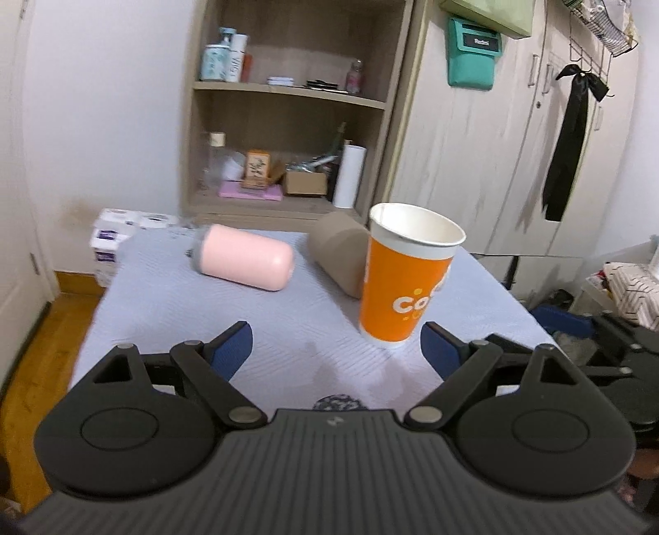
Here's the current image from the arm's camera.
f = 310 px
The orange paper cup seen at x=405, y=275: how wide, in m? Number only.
0.076
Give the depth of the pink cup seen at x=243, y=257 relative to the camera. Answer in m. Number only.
0.334
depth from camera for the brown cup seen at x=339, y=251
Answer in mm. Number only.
364
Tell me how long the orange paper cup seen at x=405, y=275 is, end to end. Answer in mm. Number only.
141
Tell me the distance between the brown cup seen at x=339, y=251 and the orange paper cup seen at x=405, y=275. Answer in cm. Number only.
12.1
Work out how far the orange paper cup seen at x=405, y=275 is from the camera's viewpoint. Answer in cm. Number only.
25.9
